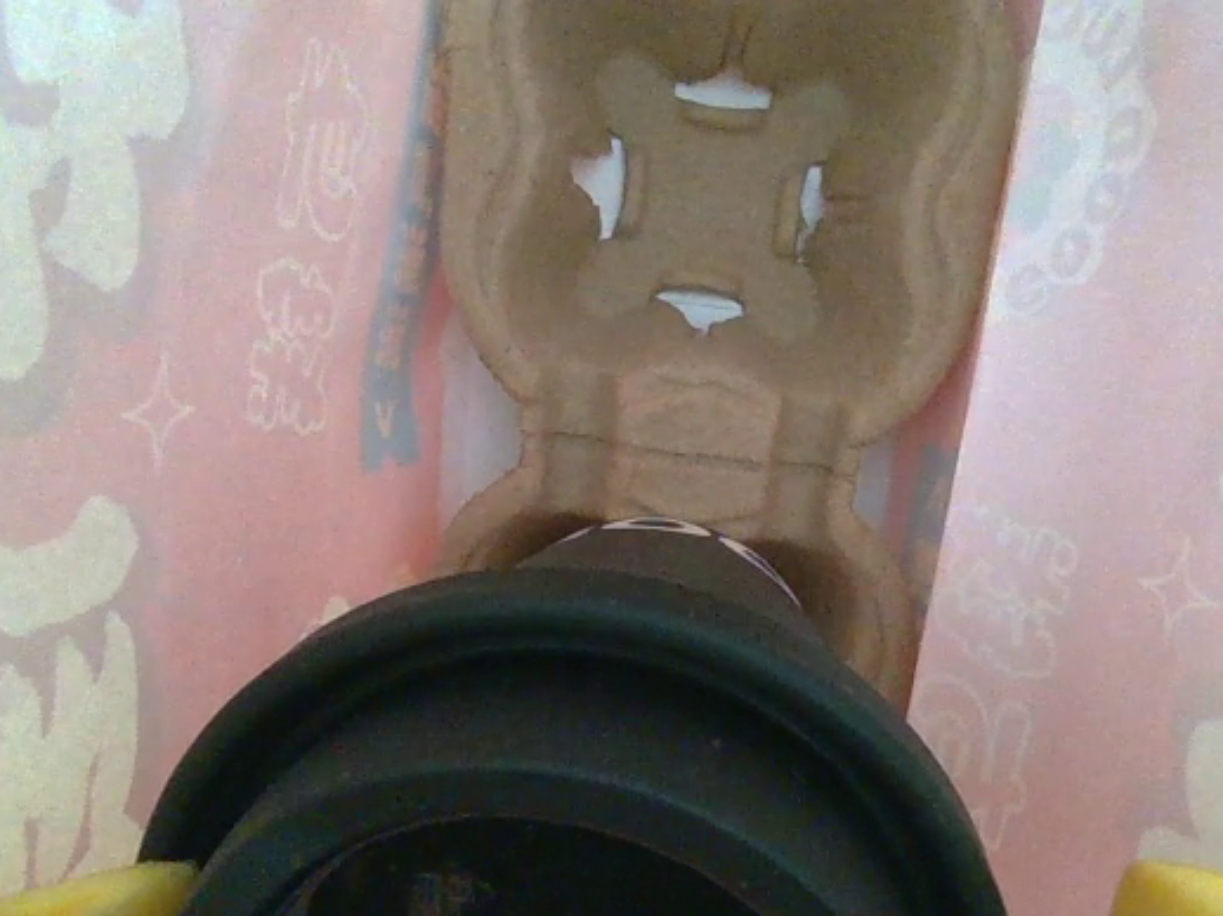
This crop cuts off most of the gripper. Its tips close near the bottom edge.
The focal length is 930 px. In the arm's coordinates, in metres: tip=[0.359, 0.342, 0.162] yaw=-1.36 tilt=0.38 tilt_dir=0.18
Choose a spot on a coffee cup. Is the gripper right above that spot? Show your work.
Coffee cup: at (581, 806)
Where the gripper would land: (662, 906)
Error right in the picture ≈ -0.006 m
Error up in the picture ≈ 0.018 m
Picture right, in the arm's axes = (cos(yaw), sin(yaw)) = (cos(-1.36), sin(-1.36)) = (0.209, -0.978)
Picture up, in the arm's axes = (-sin(yaw), cos(yaw)) = (0.978, 0.209)
Move = error right × picture right + error up × picture up = -0.006 × (0.209, -0.978) + 0.018 × (0.978, 0.209) = (0.016, 0.010) m
Goal = tip + move = (0.359, 0.342) + (0.016, 0.010) = (0.375, 0.352) m
Distance to move = √(0.016² + 0.010²) = 0.019 m
Lined up (within 0.02 m)? 0.019 < 0.02, so yes
